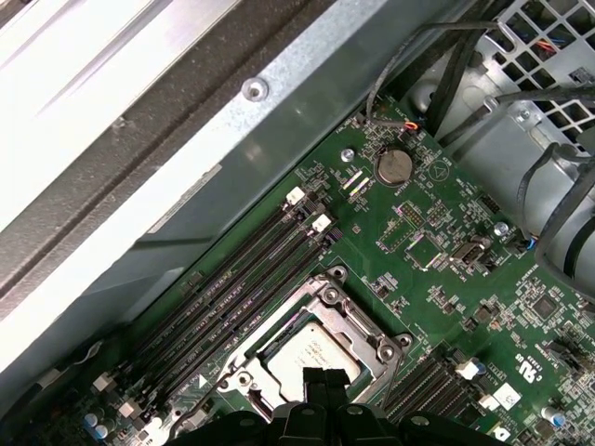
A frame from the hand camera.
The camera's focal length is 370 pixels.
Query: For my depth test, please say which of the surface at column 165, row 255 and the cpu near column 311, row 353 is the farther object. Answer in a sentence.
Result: It would be the cpu near column 311, row 353.
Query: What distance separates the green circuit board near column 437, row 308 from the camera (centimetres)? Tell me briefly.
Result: Roughly 21.7 cm.
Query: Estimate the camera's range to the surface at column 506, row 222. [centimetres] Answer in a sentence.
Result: It's roughly 21.7 cm from the lens.
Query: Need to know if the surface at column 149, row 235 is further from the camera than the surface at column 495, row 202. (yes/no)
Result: no
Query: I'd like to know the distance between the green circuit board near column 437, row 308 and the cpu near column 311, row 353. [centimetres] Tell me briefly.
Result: About 7.9 cm, straight-line.
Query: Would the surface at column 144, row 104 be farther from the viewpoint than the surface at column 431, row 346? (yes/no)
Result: no
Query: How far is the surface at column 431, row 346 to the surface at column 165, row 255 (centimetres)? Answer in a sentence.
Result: I'd say 15.9 cm.
